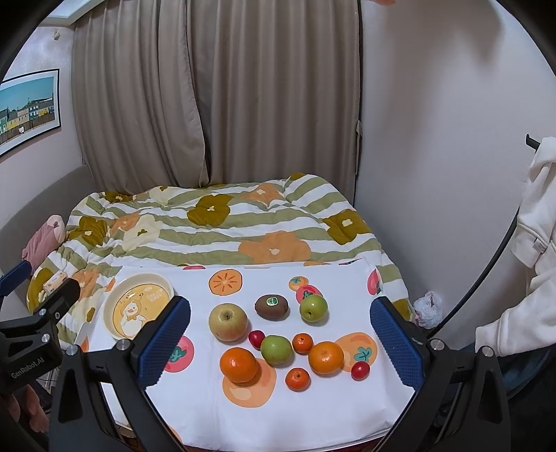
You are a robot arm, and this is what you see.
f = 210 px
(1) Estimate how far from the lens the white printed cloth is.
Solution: Depth: 9.4 in.
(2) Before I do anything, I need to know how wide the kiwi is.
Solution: Close to 2.6 in.
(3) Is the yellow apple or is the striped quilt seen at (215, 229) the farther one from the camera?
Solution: The striped quilt, I'd say.
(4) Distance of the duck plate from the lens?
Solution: Close to 15.7 in.
